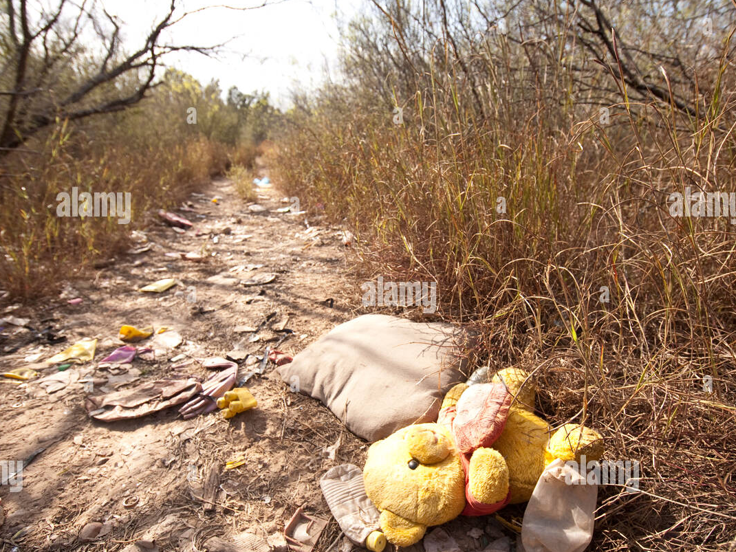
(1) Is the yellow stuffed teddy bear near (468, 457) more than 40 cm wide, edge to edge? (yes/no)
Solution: no
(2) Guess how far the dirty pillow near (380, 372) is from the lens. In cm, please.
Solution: about 110.9 cm
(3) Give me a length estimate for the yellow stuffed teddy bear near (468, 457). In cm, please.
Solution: about 38.5 cm
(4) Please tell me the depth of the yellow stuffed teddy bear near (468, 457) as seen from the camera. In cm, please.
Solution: about 88.0 cm
